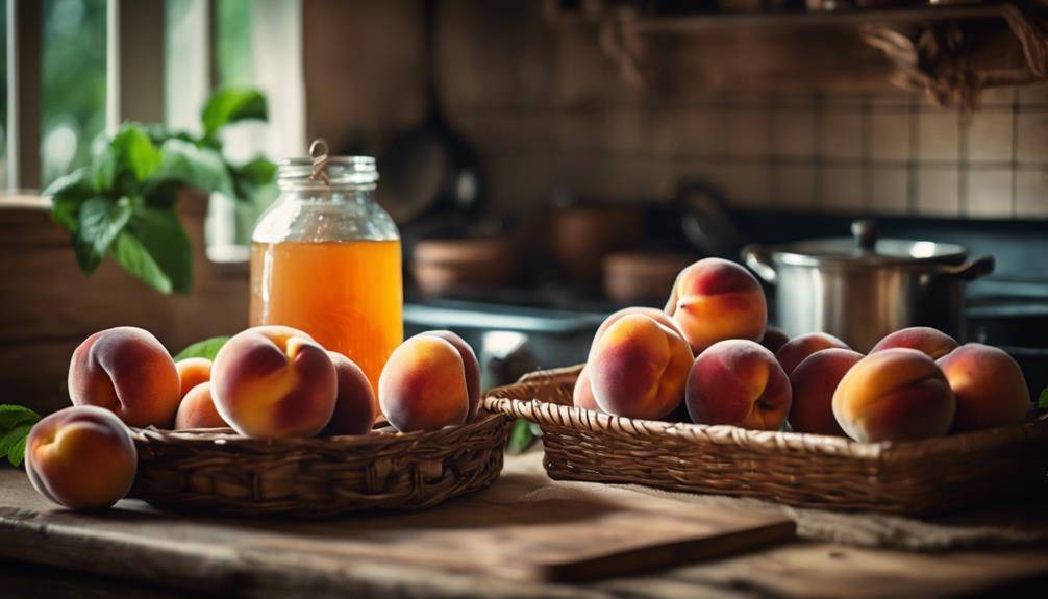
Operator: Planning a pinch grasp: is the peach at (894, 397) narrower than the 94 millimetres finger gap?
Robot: Yes.
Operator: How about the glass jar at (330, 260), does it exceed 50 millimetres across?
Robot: Yes.
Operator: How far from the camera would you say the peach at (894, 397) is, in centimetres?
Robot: Approximately 120.3 centimetres.
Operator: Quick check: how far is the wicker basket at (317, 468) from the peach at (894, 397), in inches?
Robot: Approximately 14.3 inches.
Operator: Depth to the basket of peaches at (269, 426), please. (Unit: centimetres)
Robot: Approximately 122.1 centimetres.
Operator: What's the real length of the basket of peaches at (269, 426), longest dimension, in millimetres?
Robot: Approximately 305 millimetres.
